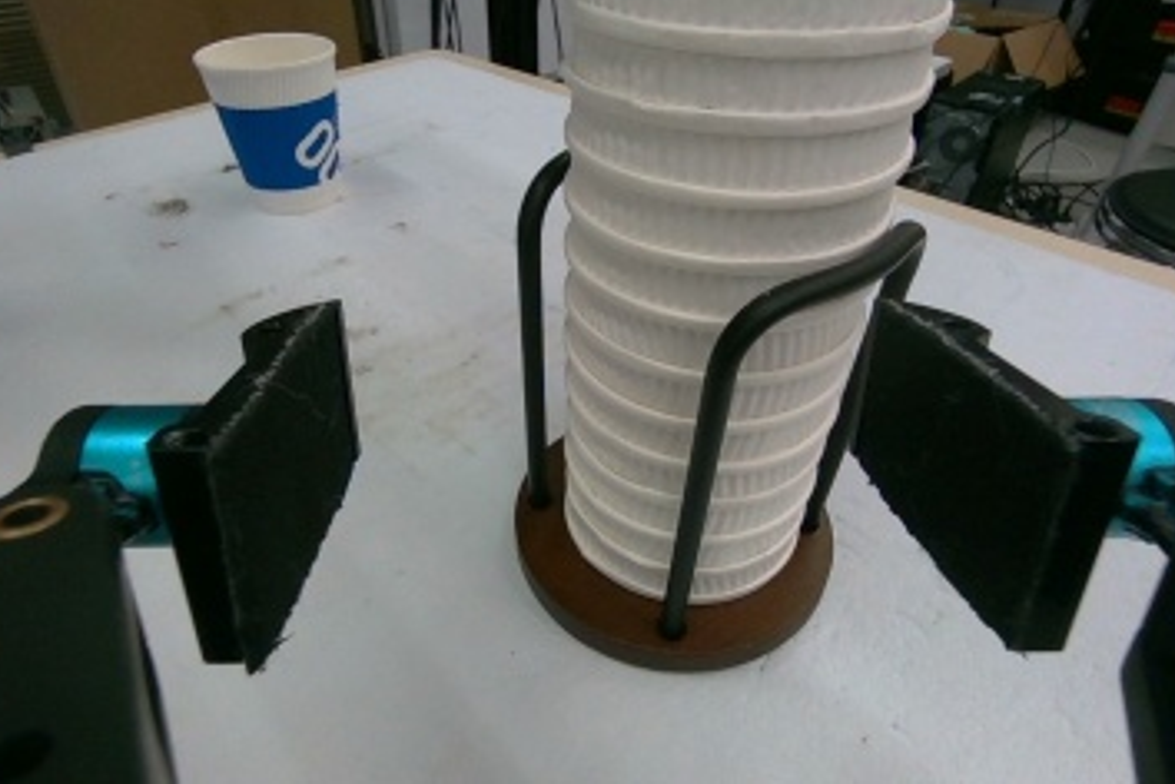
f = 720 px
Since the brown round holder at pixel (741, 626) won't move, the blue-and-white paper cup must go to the right in the image to meet it.
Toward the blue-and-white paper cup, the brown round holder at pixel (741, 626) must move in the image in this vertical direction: up.
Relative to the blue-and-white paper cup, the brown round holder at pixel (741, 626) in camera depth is closer.
